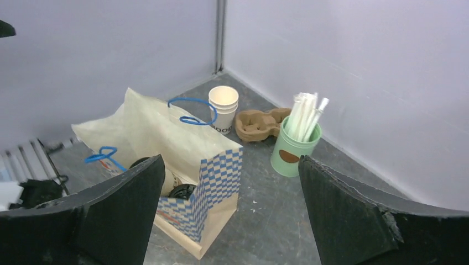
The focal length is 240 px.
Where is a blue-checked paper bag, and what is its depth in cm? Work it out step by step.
Location: (147, 132)
Edge pixels: (111, 115), (233, 213)
Size in pixels = √((233 - 111)² + (213 - 115)²) = 156 px
True size ≈ 36.3 cm
Depth = focal length · true size / size in pixels = 240 · 36.3 / 156 = 55.8 cm
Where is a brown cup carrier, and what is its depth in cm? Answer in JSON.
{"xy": [256, 123], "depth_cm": 78.6}
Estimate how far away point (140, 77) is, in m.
0.850
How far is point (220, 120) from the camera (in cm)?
73.6
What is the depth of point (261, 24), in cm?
82.3
